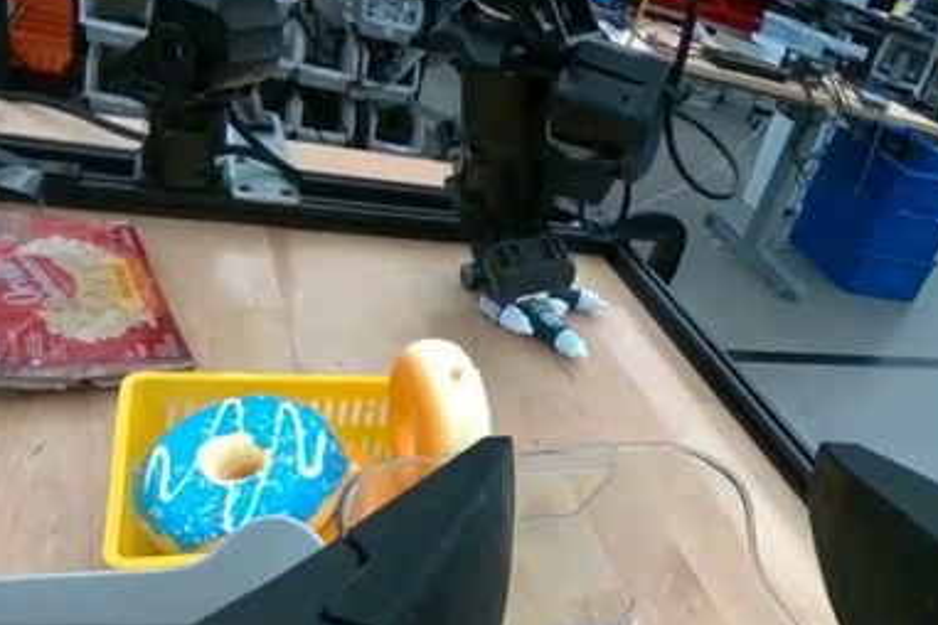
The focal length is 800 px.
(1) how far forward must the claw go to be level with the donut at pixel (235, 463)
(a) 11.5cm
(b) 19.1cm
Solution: (b) 19.1cm
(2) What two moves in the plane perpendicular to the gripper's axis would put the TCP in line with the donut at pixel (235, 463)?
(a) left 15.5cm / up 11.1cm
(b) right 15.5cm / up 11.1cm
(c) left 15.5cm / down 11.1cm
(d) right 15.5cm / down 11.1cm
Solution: (c) left 15.5cm / down 11.1cm
